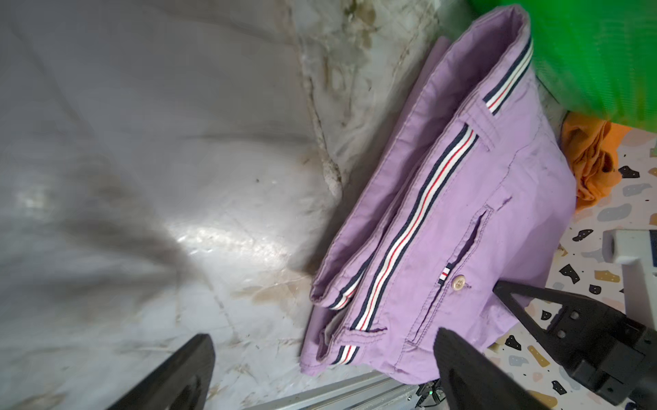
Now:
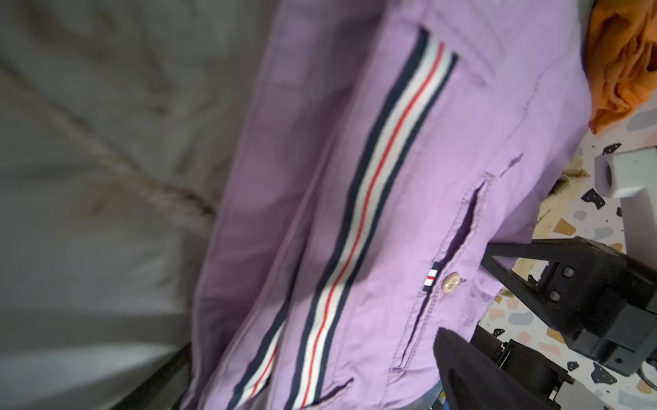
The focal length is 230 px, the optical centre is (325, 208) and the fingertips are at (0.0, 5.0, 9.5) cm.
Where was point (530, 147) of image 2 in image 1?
[518, 194]
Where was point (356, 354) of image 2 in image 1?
[392, 308]
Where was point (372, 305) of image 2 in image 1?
[409, 274]
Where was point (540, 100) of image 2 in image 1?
[519, 165]
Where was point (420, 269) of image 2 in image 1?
[438, 263]
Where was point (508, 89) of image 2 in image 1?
[499, 155]
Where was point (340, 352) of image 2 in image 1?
[386, 300]
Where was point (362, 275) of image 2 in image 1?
[411, 247]
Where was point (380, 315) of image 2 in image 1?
[410, 286]
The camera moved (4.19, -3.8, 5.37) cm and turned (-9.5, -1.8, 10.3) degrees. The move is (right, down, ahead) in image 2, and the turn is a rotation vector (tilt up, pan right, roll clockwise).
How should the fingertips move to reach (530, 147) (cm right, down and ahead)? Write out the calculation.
Match in image 1: (518, 194)
Lens distortion: small, but non-square pixels can throw off triangulation
Depth by eye ≈ 14.6 cm
Right of the camera ≈ 13.0 cm
Down from the camera ≈ -3.7 cm
Offset = (right, down, depth) - fingertips = (13.0, -3.7, 14.6) - (0.0, 5.0, 9.5) = (13.0, -8.7, 5.1) cm
Between the fingers? no
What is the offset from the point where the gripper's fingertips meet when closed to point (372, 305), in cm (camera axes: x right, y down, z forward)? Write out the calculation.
Match in image 1: (409, 274)
Lens distortion: small
Without the rotation = (409, 274) rotated by (9.5, 1.8, -10.3) degrees = (422, 219)
Parallax in y = 219 - 305 = -86 px
Pixels from centre = 219 - 208 = 11 px
Depth = (focal length * move down - pixels from centre * move ahead) / parallax = (230 * (-3.8) - 11 * 5.37) / (-86) = (-874 - 59.07) / (-86) = -933.07 / (-86) = 10.8 cm
Right of the camera ≈ 2.2 cm
Down from the camera ≈ 4.3 cm
Offset = (right, down, depth) - fingertips = (2.2, 4.3, 10.8) - (0.0, 5.0, 9.5) = (2.2, -0.7, 1.3) cm
Between the fingers? maybe
